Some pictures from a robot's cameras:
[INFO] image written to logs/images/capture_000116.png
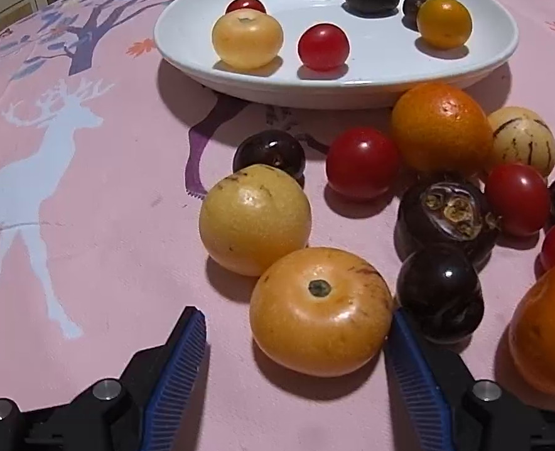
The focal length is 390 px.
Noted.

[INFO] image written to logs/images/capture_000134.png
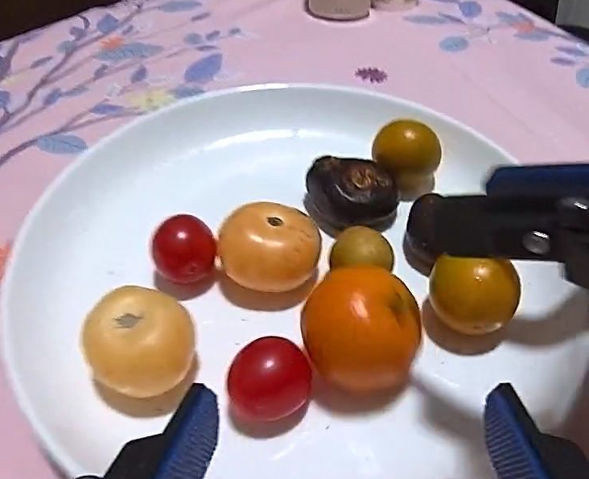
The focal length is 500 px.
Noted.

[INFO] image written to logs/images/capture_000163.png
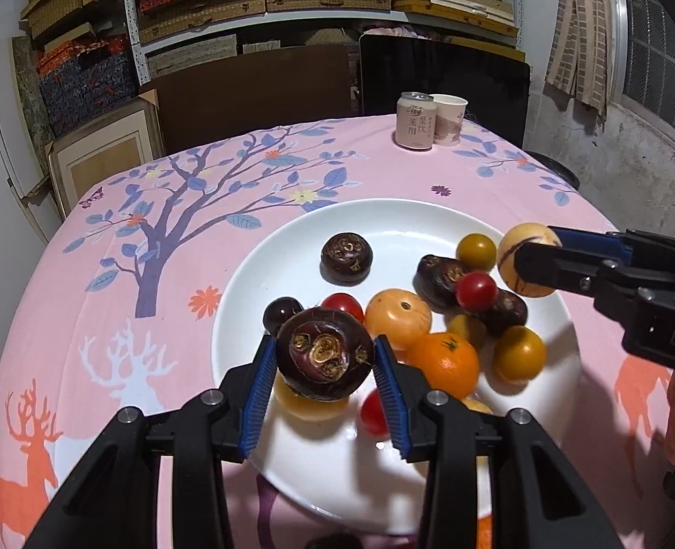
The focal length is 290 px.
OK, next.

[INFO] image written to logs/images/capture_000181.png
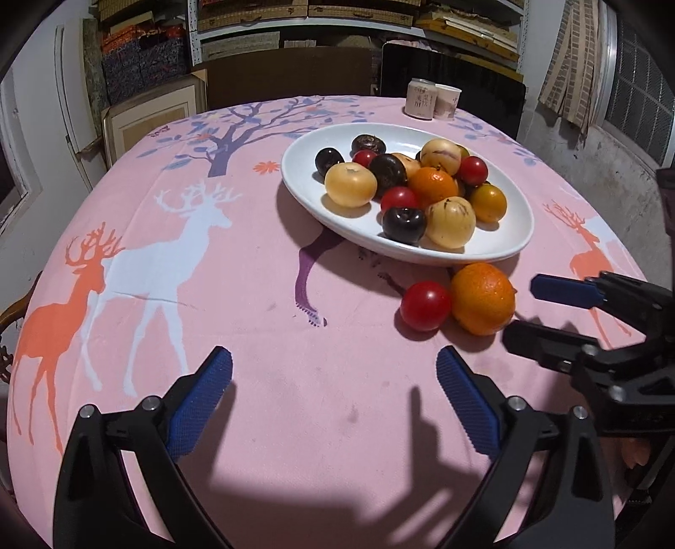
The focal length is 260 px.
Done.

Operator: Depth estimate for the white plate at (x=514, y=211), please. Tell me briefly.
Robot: 8.5 in, roughly.
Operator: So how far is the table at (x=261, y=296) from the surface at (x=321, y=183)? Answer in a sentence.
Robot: I get 5.2 in.
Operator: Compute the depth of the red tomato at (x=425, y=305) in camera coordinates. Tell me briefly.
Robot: Around 5.5 in.
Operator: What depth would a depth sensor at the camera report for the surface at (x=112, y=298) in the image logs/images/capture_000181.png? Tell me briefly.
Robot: 6.0 in from the camera.
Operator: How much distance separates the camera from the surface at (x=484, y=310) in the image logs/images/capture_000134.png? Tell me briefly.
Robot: Roughly 7.0 in from the viewpoint.
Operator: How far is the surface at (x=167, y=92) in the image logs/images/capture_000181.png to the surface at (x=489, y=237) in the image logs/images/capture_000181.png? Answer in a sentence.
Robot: They're about 57.1 in apart.
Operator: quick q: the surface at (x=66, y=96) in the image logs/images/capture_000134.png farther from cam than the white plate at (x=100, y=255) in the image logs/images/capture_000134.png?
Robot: Yep.
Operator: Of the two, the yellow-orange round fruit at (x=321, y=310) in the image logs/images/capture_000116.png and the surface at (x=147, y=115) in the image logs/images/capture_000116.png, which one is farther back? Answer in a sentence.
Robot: That would be the surface at (x=147, y=115) in the image logs/images/capture_000116.png.
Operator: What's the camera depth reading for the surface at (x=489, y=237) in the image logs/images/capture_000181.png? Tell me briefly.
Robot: Close to 8.1 in.
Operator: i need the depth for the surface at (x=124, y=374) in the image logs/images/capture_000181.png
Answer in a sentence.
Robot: The surface at (x=124, y=374) in the image logs/images/capture_000181.png sits about 4.6 in away.
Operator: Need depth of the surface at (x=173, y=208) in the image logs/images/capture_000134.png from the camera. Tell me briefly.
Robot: Looks like 10.2 in.
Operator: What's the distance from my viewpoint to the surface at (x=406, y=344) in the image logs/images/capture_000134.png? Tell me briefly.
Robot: Depth: 6.3 in.
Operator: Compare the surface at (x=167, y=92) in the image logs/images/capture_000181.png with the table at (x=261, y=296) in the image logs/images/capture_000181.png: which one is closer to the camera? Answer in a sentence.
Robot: It's the table at (x=261, y=296) in the image logs/images/capture_000181.png.
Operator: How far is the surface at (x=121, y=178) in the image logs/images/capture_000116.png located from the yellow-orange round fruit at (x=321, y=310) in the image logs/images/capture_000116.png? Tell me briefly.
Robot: Around 5.5 in.
